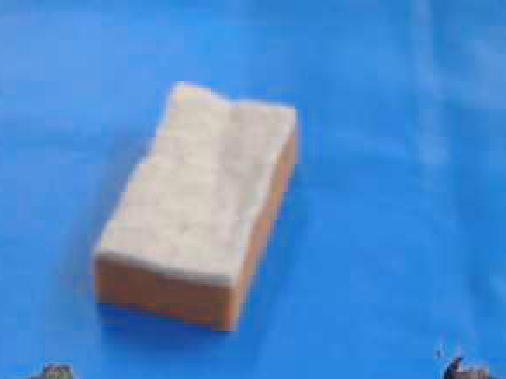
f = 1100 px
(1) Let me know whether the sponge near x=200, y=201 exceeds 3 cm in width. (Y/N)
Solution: Y
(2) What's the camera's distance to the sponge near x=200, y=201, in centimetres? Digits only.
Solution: 43.5
